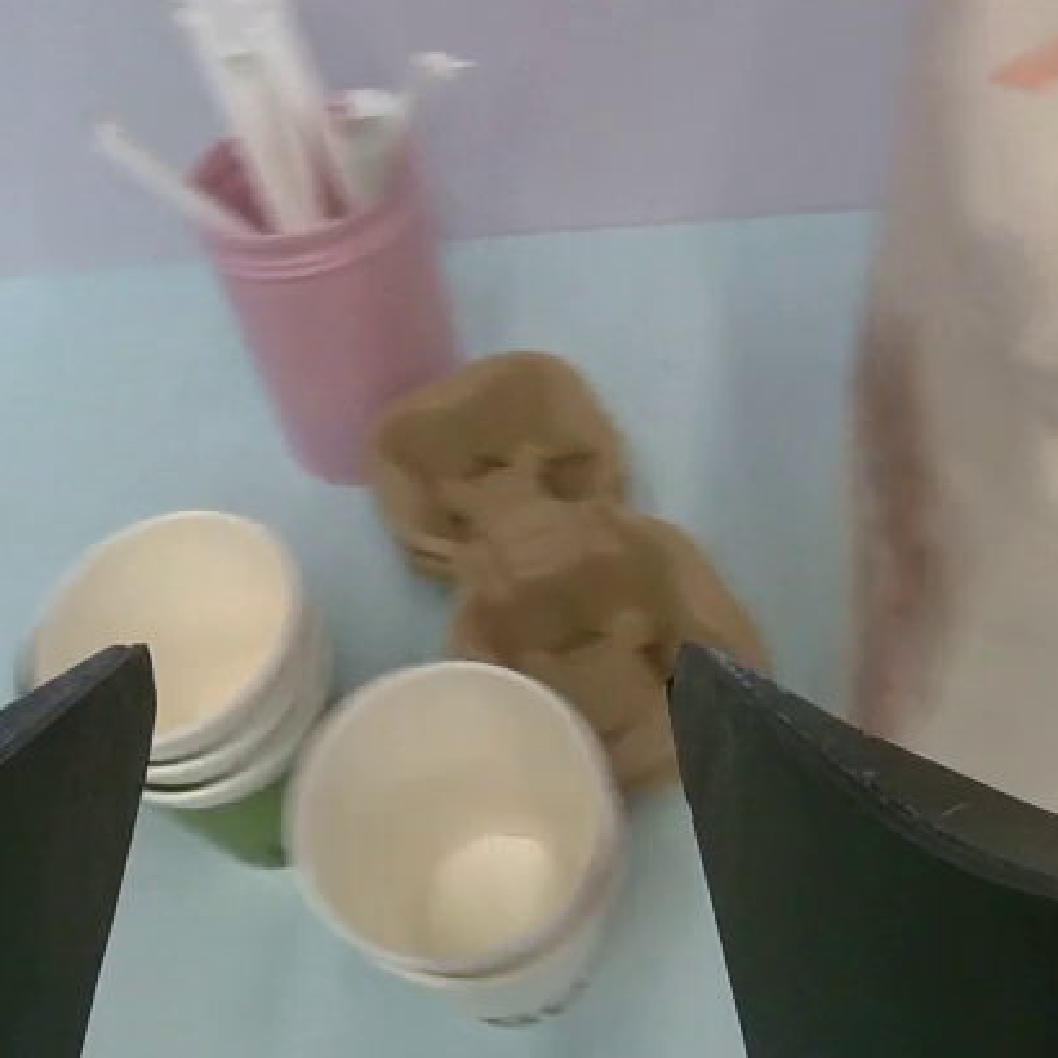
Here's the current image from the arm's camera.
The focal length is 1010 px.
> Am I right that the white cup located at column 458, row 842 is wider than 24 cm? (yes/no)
no
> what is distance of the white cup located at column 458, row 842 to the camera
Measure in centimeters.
That's 34.1 cm.
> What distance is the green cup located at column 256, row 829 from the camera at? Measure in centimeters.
About 35.0 cm from the camera.
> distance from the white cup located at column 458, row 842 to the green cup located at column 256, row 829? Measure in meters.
About 0.070 m, straight-line.
